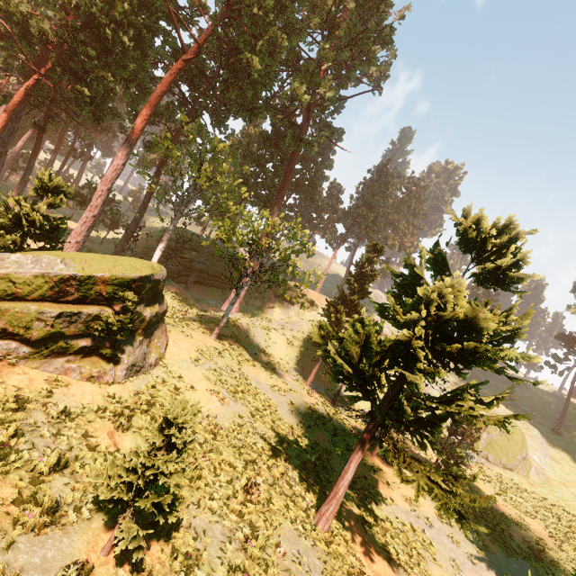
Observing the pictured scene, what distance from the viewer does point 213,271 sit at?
4225cm

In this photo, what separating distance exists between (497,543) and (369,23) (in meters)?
55.8

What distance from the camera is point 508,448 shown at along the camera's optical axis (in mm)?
30156

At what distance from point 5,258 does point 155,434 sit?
8728 millimetres

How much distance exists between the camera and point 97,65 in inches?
869

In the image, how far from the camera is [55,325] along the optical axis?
33.7ft

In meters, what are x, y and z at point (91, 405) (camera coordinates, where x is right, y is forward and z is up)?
(-7.05, 10.33, -4.21)

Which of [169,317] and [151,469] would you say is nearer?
[151,469]

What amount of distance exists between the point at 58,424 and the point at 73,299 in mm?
4360

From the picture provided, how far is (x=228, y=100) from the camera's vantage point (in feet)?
118

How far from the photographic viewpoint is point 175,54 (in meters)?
28.1

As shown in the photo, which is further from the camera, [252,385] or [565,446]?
[565,446]

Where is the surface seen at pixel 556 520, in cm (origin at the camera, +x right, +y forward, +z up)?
(2207, 2366, -1911)

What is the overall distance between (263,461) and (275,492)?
61.8 inches

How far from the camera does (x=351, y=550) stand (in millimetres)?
10633

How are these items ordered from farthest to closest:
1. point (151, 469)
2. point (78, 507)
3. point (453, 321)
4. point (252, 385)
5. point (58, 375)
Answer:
point (252, 385) → point (58, 375) → point (453, 321) → point (78, 507) → point (151, 469)

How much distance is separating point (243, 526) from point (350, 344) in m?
6.48

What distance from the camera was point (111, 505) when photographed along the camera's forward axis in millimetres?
5891

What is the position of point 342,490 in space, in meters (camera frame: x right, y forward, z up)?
(2.04, 10.77, -7.59)

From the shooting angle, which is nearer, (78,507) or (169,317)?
(78,507)

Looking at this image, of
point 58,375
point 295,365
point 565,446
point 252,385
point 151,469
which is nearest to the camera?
point 151,469

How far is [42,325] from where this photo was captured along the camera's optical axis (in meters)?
10.1

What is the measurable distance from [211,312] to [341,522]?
2045cm
